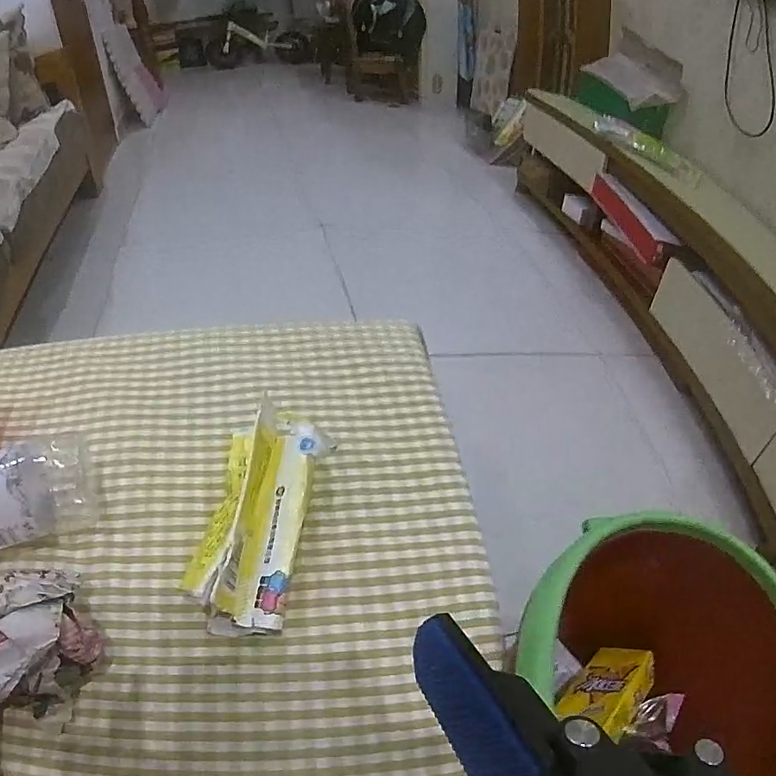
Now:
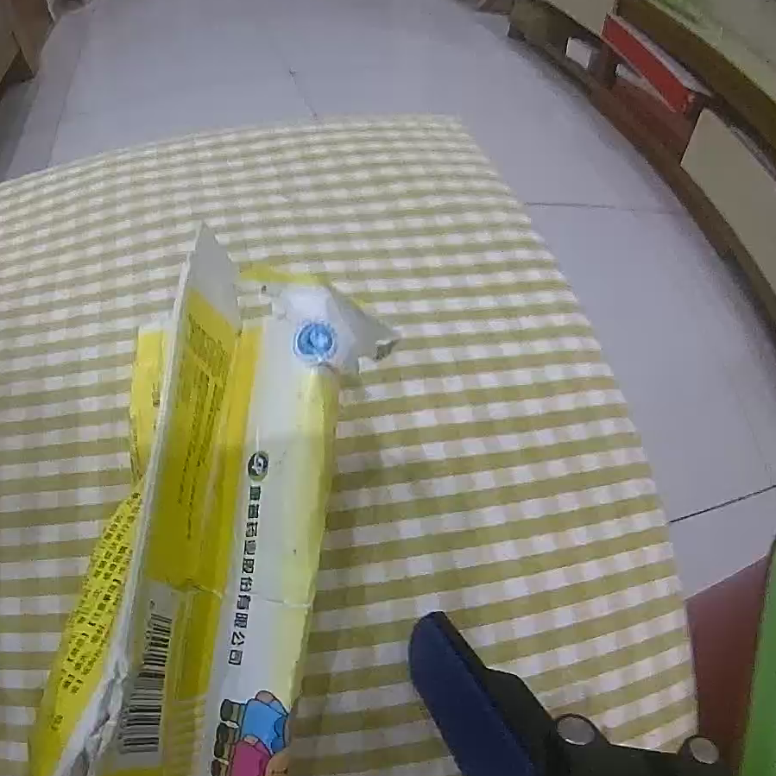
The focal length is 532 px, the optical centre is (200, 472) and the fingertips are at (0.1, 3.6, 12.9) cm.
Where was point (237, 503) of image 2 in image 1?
[271, 504]
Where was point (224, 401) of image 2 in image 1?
[268, 467]
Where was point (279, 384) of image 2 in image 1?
[291, 461]
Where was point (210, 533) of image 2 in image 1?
[259, 514]
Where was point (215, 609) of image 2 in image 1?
[259, 543]
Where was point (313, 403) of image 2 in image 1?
[304, 470]
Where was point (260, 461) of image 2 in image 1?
[281, 489]
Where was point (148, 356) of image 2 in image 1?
[236, 446]
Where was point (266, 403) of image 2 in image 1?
[285, 468]
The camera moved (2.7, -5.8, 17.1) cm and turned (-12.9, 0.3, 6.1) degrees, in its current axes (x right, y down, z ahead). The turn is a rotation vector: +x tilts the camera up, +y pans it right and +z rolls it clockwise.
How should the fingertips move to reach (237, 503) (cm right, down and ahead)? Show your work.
Match in image 1: (271, 504)
Lens distortion: small
Without the rotation = (271, 504) rotated by (12.9, -0.3, -6.1) degrees = (266, 376)
Shift in y = 376 − 503 = -127 px
Pixels from centre = 376 − 472 = -96 px
Depth = (focal length × move down − pixels from centre × move ahead) ÷ shift = (532 × (-5.8) − (-96) × 17.1) ÷ (-127) = (-3085.6 − (-1641.6)) ÷ (-127) = -1444 ÷ (-127) = 11.4 cm
Right of the camera = (x − centre x) × depth ÷ focal length = (237 − 200) × 11.4 ÷ 532 = 0.8 cm
Down from the camera = (y − centre y) × depth ÷ focal length = (503 − 472) × 11.4 ÷ 532 = 0.7 cm
From the fingertips = (right, down, depth) − fingertips = (0.8, 0.7, 11.4) − (0.1, 3.6, 12.9) = (0.7, -2.9, -1.5) cm
If I closed now, would that point be between the fingertips? no
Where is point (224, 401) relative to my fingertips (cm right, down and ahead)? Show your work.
Match in image 1: (268, 467)
Lens distortion: small
Without the rotation = (268, 467) rotated by (12.9, -0.3, -6.1) degrees = (260, 338)
Shift in y = 338 − 401 = -63 px
Pixels from centre = 338 − 472 = -134 px
Depth = (focal length × move down − pixels from centre × move ahead) ÷ shift = (532 × (-5.8) − (-134) × 17.1) ÷ (-63) = (-3085.6 − (-2291.4)) ÷ (-63) = -794.2 ÷ (-63) = 12.6 cm
Right of the camera = (x − centre x) × depth ÷ focal length = (224 − 200) × 12.6 ÷ 532 = 0.6 cm
Down from the camera = (y − centre y) × depth ÷ focal length = (401 − 472) × 12.6 ÷ 532 = -1.7 cm
From the fingertips = (right, down, depth) − fingertips = (0.6, -1.7, 12.6) − (0.1, 3.6, 12.9) = (0.5, -5.3, -0.3) cm
If I closed now, would that point be between the fingertips? no
